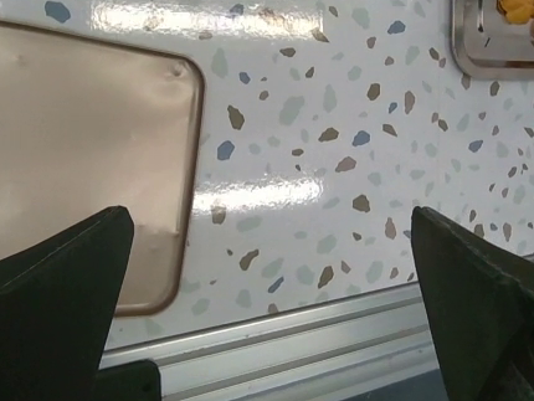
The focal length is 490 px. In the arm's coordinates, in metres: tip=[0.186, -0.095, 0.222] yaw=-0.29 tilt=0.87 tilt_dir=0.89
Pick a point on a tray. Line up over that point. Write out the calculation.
Tray: pixel (493, 49)
Going straight down, the gripper lands at: (155, 152)
Error right in the picture ≈ 0.325 m
Error up in the picture ≈ 0.092 m
Picture right, in the arm's axes = (cos(yaw), sin(yaw)) = (cos(-0.29), sin(-0.29)) = (0.958, -0.286)
Picture up, in the arm's axes = (-sin(yaw), cos(yaw)) = (0.286, 0.958)
Move = error right * picture right + error up * picture up = 0.325 * (0.958, -0.286) + 0.092 * (0.286, 0.958) = (0.338, -0.005) m
New position = tip + move = (0.186, -0.095) + (0.338, -0.005) = (0.524, -0.100) m
Length of the move = sqrt(0.338^2 + (-0.005)^2) = 0.338 m
Already lined up (within 0.02 m)? 0.338 >= 0.02, so no
